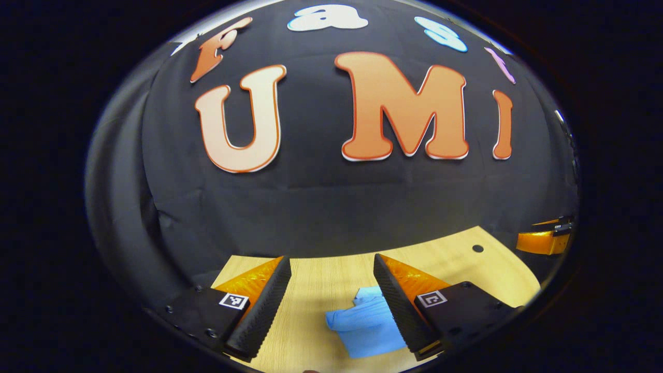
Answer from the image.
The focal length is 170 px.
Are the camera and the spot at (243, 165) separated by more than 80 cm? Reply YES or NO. NO
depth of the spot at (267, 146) 35.6 cm
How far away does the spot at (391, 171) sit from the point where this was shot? 38.1 cm
